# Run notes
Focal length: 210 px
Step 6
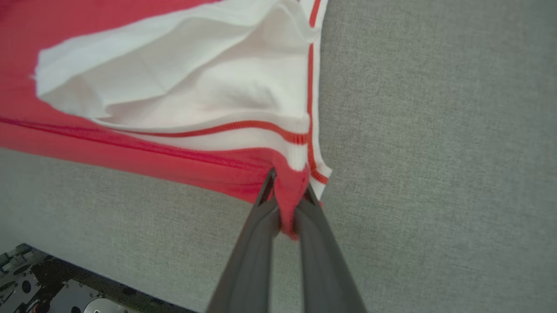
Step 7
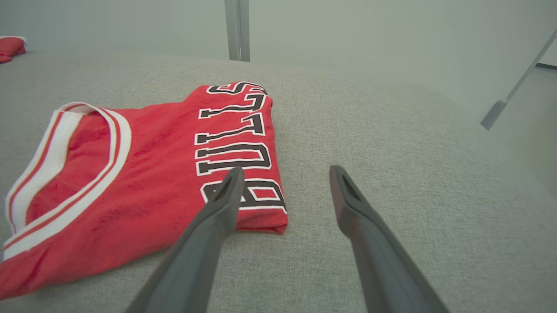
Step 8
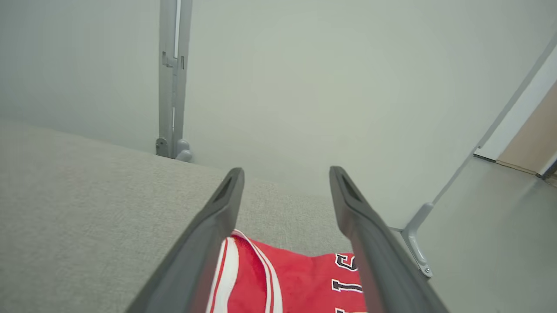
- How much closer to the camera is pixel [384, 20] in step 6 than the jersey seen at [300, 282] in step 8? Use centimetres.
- 11.4 centimeters
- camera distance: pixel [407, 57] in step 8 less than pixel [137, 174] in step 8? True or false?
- false
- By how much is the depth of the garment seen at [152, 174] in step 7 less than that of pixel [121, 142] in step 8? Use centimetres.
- 54.2 centimeters
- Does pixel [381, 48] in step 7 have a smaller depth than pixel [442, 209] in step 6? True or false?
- false
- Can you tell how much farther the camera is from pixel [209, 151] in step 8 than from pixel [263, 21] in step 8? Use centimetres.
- about 18.0 centimeters
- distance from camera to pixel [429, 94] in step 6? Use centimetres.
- about 13.6 centimeters
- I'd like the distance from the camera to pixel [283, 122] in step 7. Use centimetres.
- about 26.9 centimeters
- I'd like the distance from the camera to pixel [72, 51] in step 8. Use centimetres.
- about 57.4 centimeters
